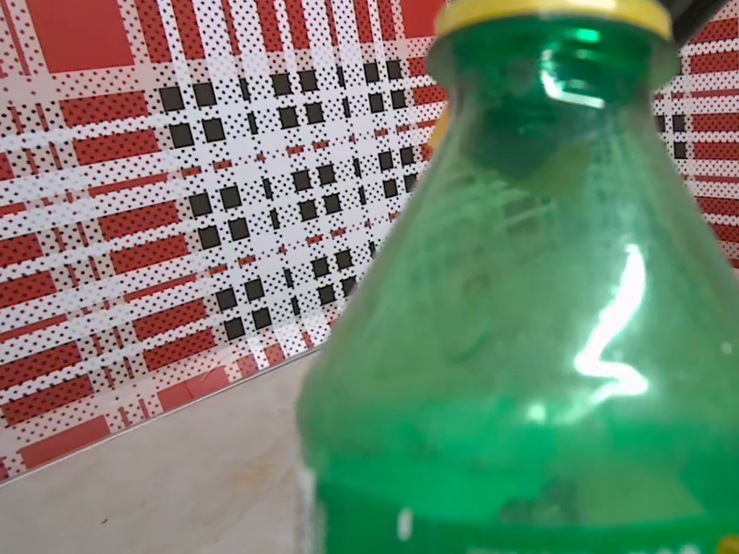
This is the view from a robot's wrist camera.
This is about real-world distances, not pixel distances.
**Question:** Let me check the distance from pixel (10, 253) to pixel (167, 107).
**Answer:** Around 180 mm.

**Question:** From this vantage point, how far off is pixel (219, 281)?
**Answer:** I'd say 730 mm.

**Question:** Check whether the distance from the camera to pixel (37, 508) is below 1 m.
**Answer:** Yes

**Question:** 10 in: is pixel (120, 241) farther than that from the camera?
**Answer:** Yes

